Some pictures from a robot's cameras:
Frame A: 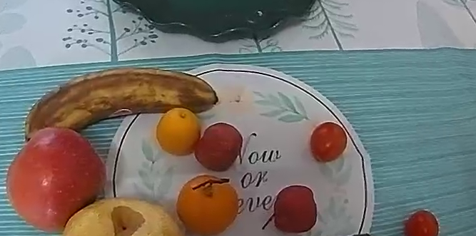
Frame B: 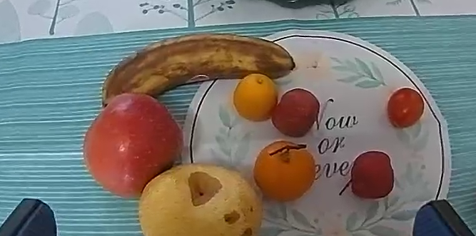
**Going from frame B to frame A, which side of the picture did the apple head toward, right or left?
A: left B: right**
A

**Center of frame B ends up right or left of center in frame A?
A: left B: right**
A

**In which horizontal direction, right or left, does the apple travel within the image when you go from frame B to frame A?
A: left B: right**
A

